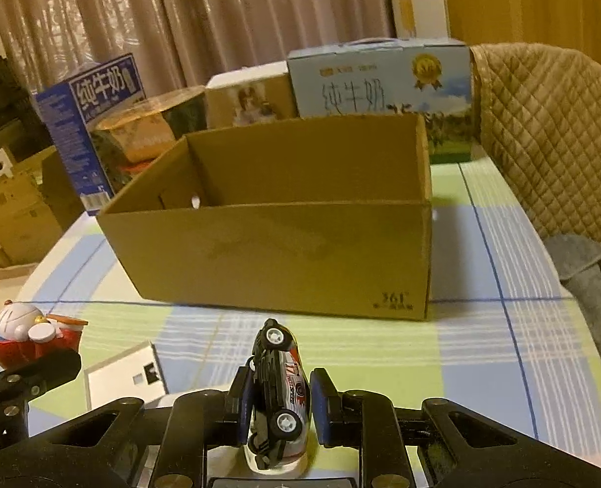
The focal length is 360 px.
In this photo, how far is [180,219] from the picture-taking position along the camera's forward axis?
32.6 centimetres

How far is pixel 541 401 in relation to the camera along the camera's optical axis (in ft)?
0.779

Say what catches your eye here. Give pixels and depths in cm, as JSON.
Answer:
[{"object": "padded chair", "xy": [565, 143], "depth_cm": 58.0}, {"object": "box", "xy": [273, 252], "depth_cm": 32.5}]

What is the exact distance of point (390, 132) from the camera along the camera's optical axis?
1.439 ft

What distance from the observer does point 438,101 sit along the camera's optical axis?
51.4 centimetres

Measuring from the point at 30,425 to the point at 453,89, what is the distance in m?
0.715

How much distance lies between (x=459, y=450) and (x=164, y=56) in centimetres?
171.8

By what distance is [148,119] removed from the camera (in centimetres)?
52.2

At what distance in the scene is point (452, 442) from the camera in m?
0.065

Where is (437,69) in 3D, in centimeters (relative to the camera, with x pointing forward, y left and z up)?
(48.4, -20.4, 26.5)

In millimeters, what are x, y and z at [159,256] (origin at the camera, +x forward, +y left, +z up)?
(370, 148, -11)

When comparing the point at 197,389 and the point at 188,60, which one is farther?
the point at 188,60

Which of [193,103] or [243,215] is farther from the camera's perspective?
[193,103]

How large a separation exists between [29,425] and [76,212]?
113.3 cm

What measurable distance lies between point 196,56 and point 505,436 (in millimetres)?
1602

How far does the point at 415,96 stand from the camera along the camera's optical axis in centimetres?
51.3

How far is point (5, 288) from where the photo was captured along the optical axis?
108.2 centimetres

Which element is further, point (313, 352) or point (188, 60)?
point (188, 60)
